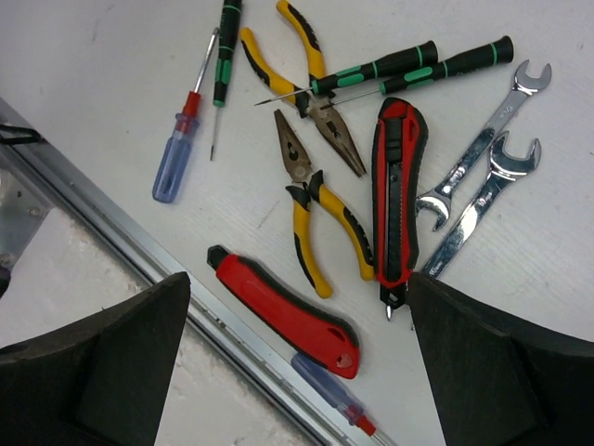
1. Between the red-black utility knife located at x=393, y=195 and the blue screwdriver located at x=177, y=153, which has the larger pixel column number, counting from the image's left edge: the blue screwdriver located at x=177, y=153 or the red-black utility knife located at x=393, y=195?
The red-black utility knife.
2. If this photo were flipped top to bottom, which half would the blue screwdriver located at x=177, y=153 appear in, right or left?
Left.
